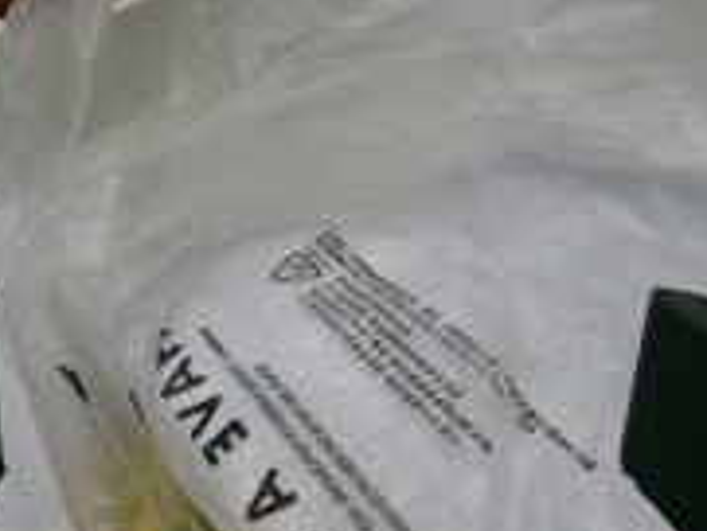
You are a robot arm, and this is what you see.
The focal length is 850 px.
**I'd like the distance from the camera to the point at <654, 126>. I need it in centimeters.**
The z-distance from the camera to the point at <654, 126> is 29.6 cm.

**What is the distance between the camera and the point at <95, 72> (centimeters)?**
Relative to the camera, the point at <95, 72> sits at a depth of 22.9 cm.

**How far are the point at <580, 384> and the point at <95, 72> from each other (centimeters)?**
The point at <580, 384> and the point at <95, 72> sit about 15.9 cm from each other.

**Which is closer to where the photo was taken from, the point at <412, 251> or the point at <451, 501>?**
Comparing the point at <412, 251> and the point at <451, 501>, the smaller distance from the camera belongs to the point at <451, 501>.

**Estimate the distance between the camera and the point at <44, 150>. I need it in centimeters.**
The distance from the camera to the point at <44, 150> is 24.3 cm.

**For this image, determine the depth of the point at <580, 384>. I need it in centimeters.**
The z-distance from the camera to the point at <580, 384> is 24.4 cm.

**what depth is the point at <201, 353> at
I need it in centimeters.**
The image puts the point at <201, 353> at a depth of 25.8 cm.

